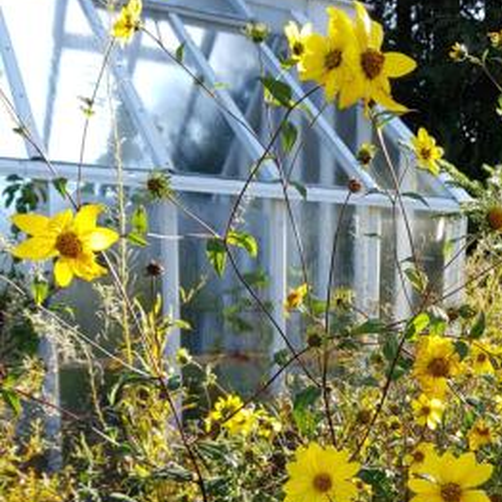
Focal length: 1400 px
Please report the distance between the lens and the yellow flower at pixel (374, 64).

1.051 m

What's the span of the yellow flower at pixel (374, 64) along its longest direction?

0.081 m

